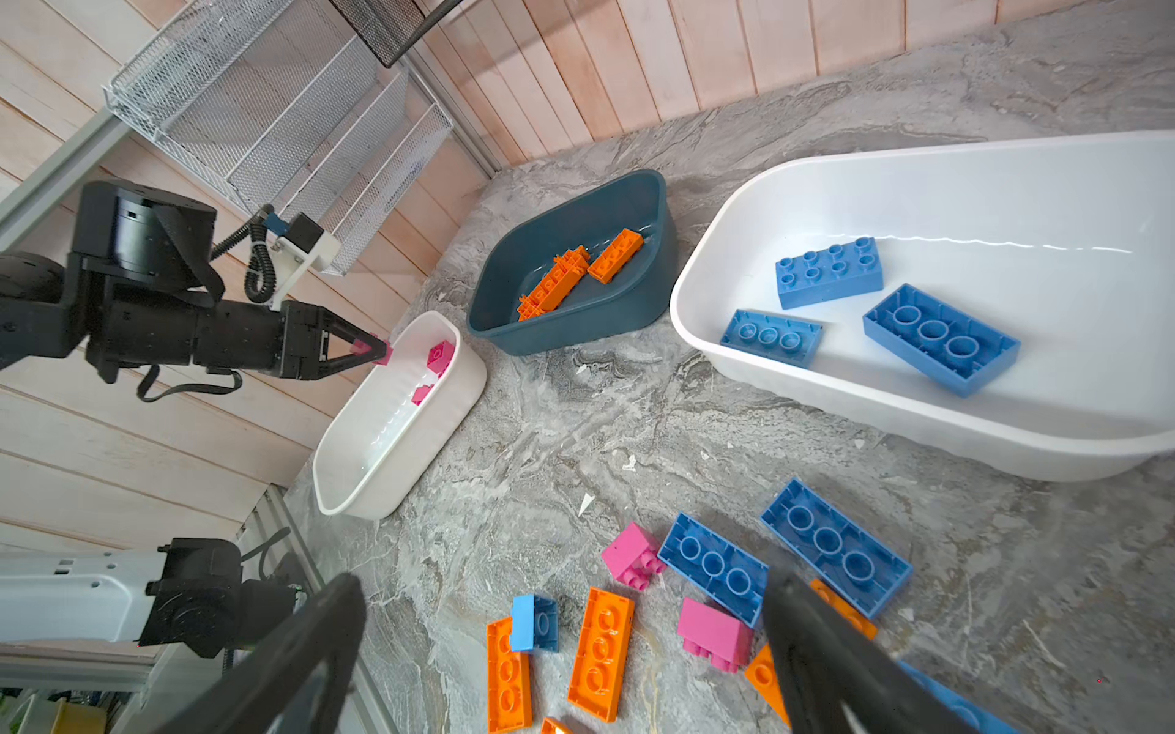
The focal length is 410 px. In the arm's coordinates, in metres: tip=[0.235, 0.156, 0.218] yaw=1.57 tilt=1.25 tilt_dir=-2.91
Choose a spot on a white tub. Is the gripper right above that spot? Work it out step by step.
White tub: at (1030, 230)
Spot straight below the gripper: (760, 671)
Offset right in the image ≈ 0.216 m
Offset up in the image ≈ 0.188 m
Image right, in the arm's axes = (cos(yaw), sin(yaw)) = (cos(1.57), sin(1.57)) = (0.001, 1.000)
Image up, in the arm's axes = (-sin(yaw), cos(yaw)) = (-1.000, 0.001)
Move = offset right × image right + offset up × image up = 0.216 × (0.001, 1.000) + 0.188 × (-1.000, 0.001) = (-0.188, 0.216) m
Goal = tip + move = (0.235, 0.156) + (-0.188, 0.216) = (0.047, 0.372) m
Length of the move = √((-0.188)² + 0.216²) = 0.286 m
Lined up (within 0.02 m)? 0.286 ≥ 0.02, so no
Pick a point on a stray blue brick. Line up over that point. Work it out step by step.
Stray blue brick: at (858, 567)
Spot straight below the gripper: (760, 671)
Offset right in the image ≈ 0.062 m
Offset up in the image ≈ 0.038 m
Image right, in the arm's axes = (cos(yaw), sin(yaw)) = (cos(1.57), sin(1.57)) = (0.001, 1.000)
Image up, in the arm's axes = (-sin(yaw), cos(yaw)) = (-1.000, 0.001)
Move = offset right × image right + offset up × image up = 0.062 × (0.001, 1.000) + 0.038 × (-1.000, 0.001) = (-0.038, 0.062) m
Goal = tip + move = (0.235, 0.156) + (-0.038, 0.062) = (0.197, 0.218) m
Length of the move = √((-0.038)² + 0.062²) = 0.073 m
Lined up to begin with (within 0.02 m)? 0.073 ≥ 0.02, so no
